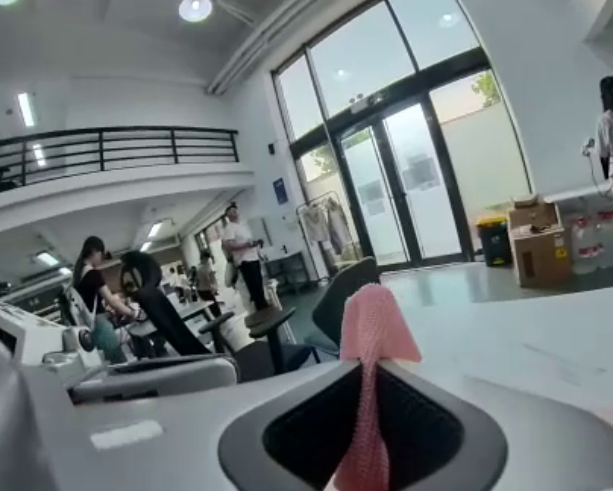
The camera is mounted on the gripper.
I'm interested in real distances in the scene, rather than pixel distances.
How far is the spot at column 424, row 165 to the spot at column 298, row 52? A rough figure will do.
3.2 metres.

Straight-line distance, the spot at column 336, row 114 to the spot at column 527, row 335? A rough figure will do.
3.8 metres.

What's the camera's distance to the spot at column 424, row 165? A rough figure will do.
2.7 metres.

